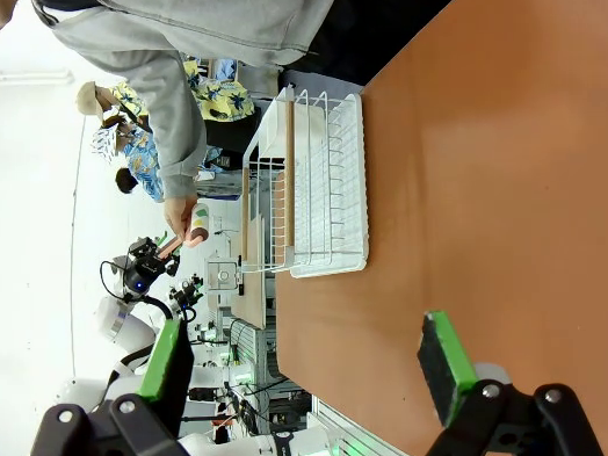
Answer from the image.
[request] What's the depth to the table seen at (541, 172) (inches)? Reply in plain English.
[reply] The depth at the table seen at (541, 172) is 13.8 inches.
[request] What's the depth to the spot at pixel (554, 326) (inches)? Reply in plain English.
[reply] The depth at the spot at pixel (554, 326) is 12.8 inches.
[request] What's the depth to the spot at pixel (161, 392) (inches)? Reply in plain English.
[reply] The depth at the spot at pixel (161, 392) is 4.5 inches.
